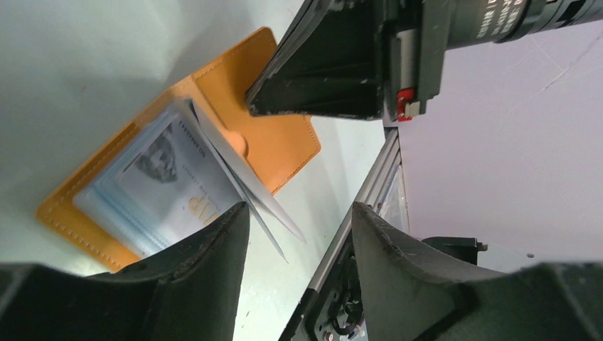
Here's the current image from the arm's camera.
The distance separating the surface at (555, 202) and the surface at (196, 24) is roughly 63.0cm.
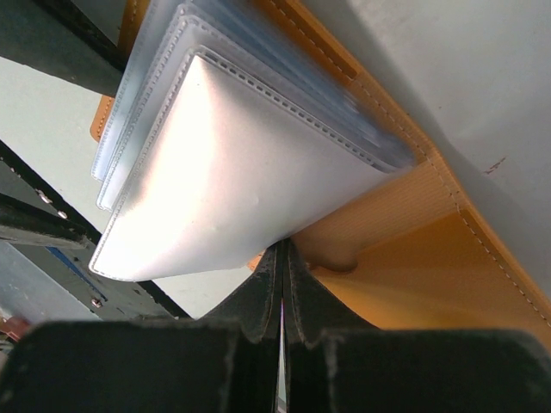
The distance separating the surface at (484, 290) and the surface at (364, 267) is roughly 3.6cm.
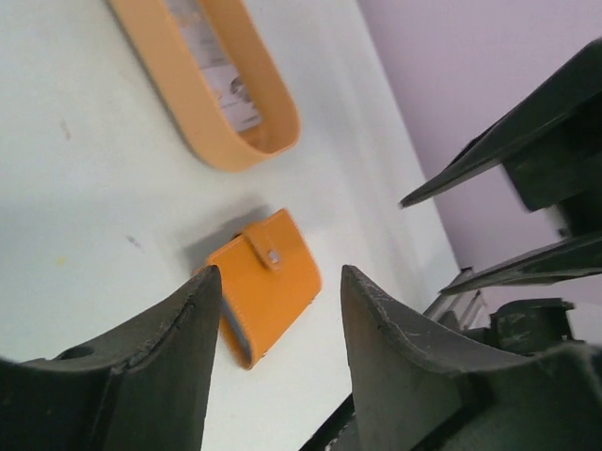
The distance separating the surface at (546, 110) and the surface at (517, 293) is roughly 64.4cm.
